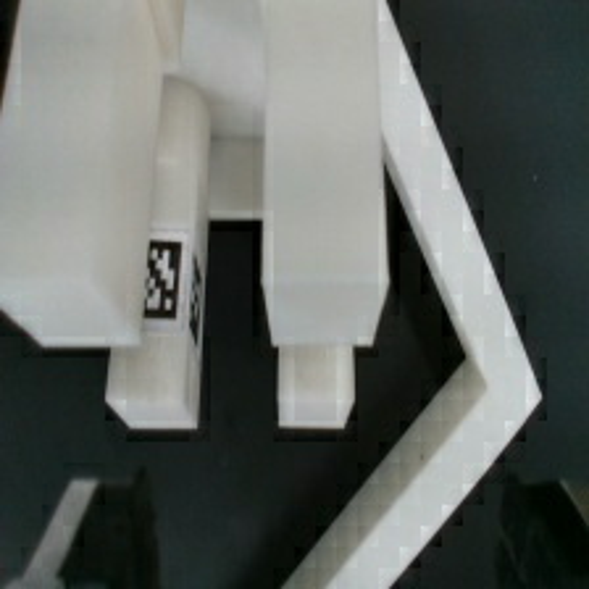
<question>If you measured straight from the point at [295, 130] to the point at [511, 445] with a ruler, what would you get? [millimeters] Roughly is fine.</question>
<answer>199 mm</answer>
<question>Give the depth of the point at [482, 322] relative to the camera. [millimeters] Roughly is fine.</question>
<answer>204 mm</answer>
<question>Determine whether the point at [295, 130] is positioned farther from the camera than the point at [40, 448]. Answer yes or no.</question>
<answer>no</answer>
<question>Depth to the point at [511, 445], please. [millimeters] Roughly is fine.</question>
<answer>242 mm</answer>
